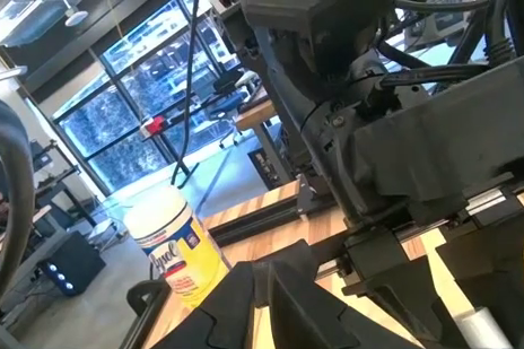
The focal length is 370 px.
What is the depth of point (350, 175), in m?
0.169
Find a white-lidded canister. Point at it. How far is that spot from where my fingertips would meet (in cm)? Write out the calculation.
Where the fingertips would meet: at (263, 270), depth ~ 11.0 cm
White-lidded canister: at (177, 244), depth ~ 56.9 cm
Ahead = object depth - fingertip depth = 56.9 - 11.0 = 45.9 cm
Right of the fingertips ~ -9.0 cm
Down from the fingertips ~ 3.9 cm
Straight-line distance = sqrt(ahead**2 + right**2 + down**2) = sqrt(45.9**2 + (-9.0)**2 + 3.9**2) = 46.9 cm
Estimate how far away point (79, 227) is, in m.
4.920
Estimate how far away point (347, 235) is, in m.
0.174
